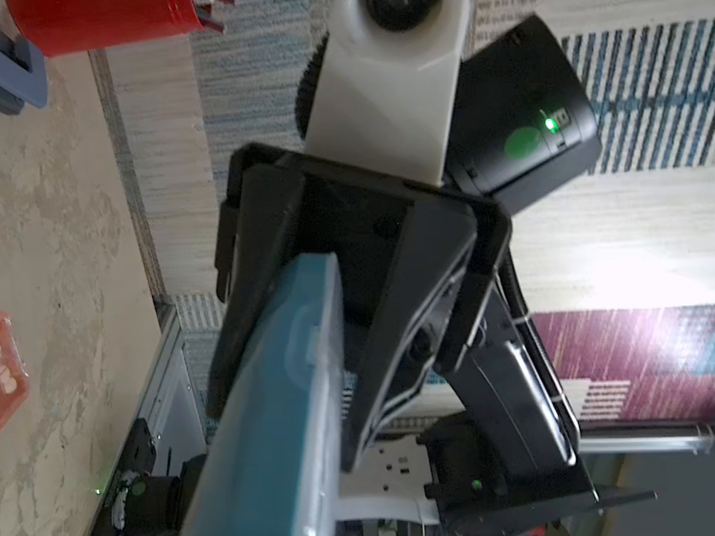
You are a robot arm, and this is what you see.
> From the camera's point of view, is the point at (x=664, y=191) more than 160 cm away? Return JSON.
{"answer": false}
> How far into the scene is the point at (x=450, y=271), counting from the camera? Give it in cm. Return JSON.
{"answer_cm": 15.9}
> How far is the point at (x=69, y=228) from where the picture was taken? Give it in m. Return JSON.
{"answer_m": 0.443}
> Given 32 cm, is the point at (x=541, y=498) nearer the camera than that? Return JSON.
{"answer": false}
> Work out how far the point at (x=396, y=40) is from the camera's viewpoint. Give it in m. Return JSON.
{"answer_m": 0.152}
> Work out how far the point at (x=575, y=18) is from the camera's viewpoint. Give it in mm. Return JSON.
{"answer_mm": 595}
